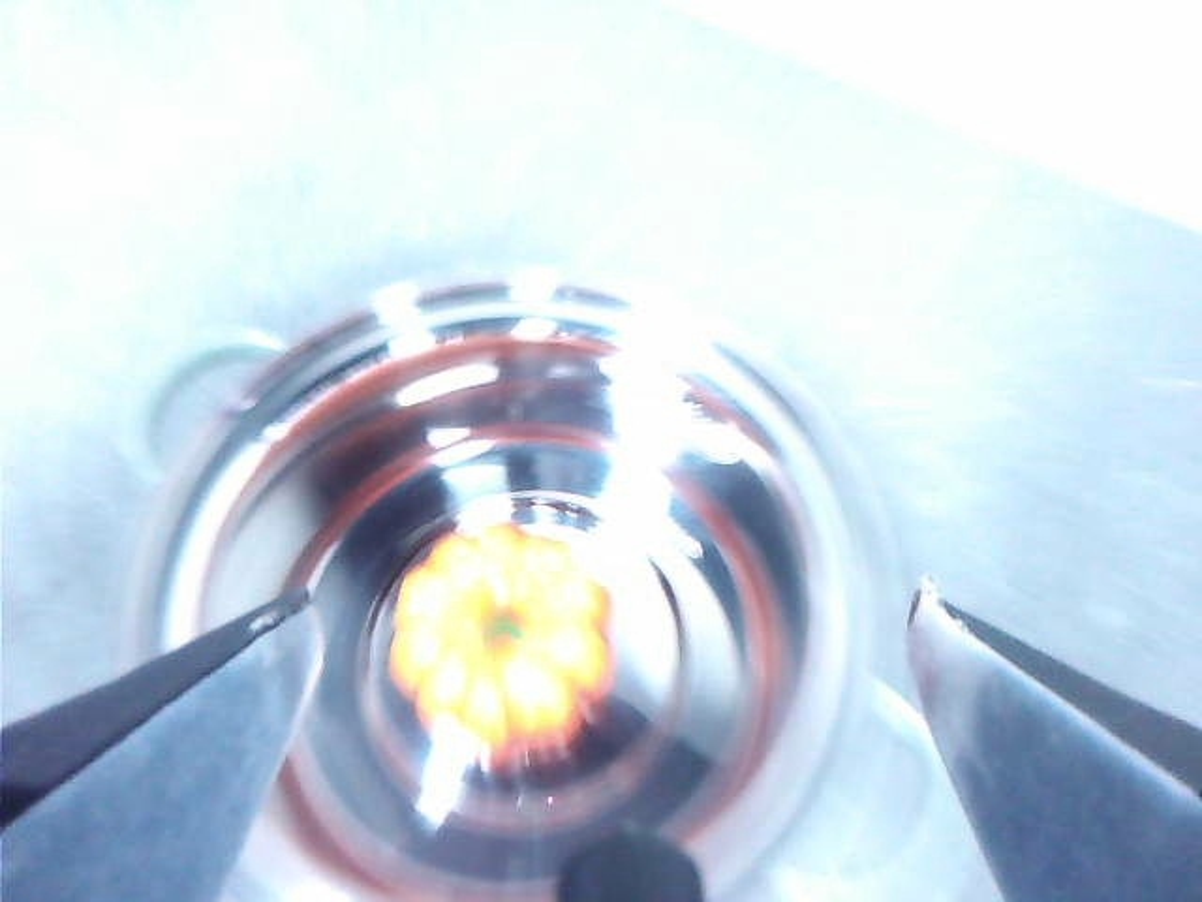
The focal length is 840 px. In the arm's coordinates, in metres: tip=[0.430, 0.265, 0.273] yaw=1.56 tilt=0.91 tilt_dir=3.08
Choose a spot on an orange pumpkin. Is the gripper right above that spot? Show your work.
Orange pumpkin: at (498, 653)
Where the gripper would land: (567, 803)
Gap right in the picture ≈ -0.025 m
Gap up in the picture ≈ 0.037 m
Picture right, in the arm's axes = (cos(yaw), sin(yaw)) = (cos(1.56), sin(1.56)) = (0.011, 1.000)
Picture up, in the arm's axes = (-sin(yaw), cos(yaw)) = (-1.000, 0.011)
Move = gap right * picture right + gap up * picture up = -0.025 * (0.011, 1.000) + 0.037 * (-1.000, 0.011) = (-0.037, -0.025) m
Goal = tip + move = (0.430, 0.265) + (-0.037, -0.025) = (0.393, 0.240) m
Distance to move = sqrt((-0.037)^2 + (-0.025)^2) = 0.045 m
Lined up (within 0.02 m)? 0.045 >= 0.02, so no
